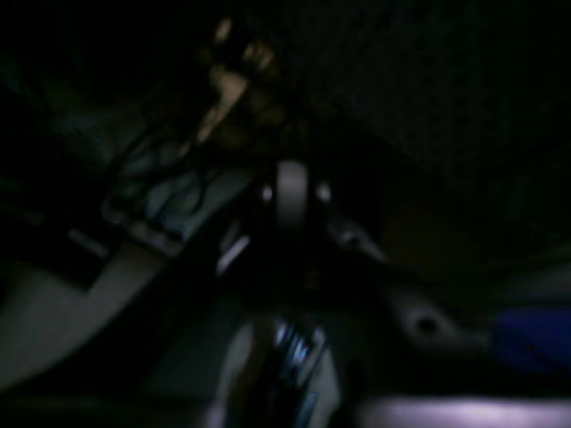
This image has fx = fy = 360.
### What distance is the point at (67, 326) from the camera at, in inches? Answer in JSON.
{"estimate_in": 26.3}

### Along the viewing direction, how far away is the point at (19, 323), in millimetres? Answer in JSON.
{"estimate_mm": 643}

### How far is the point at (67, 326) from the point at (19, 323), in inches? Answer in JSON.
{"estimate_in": 3.1}

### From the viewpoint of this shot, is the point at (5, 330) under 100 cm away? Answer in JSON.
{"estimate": true}

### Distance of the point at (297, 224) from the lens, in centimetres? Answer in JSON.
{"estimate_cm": 9.9}

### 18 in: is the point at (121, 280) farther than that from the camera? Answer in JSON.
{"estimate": true}

